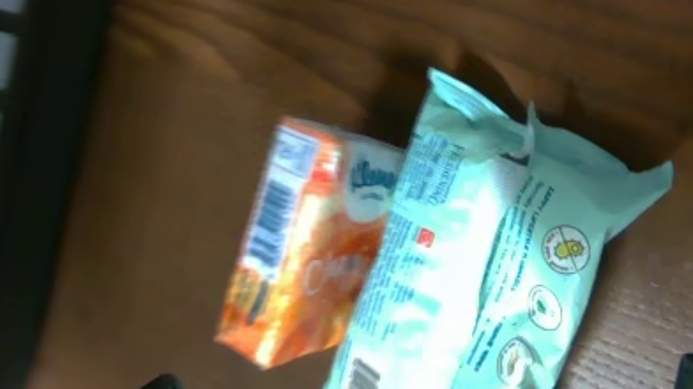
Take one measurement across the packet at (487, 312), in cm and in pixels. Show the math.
Real size ≈ 6.4 cm
Edge pixels: (373, 267), (568, 345)
Size in the image = √((568 − 373)² + (345 − 267)²) = 210 px
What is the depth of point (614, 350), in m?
0.173
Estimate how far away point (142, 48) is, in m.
0.290
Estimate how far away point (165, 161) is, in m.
0.278
